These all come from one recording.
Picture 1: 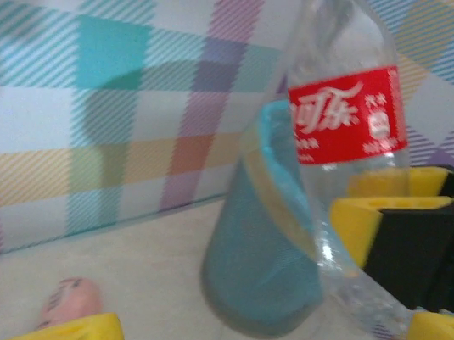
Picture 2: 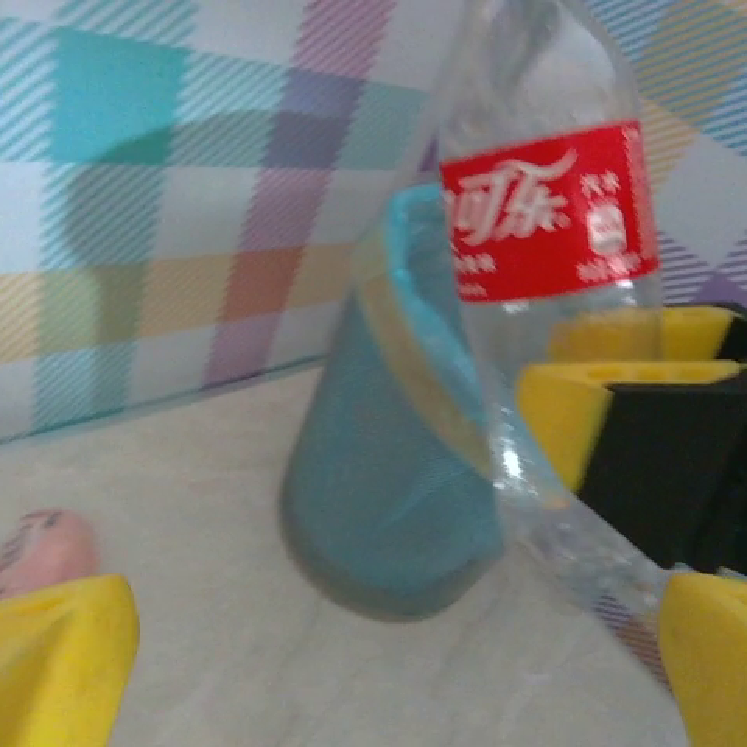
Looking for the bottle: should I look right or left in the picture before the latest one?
right
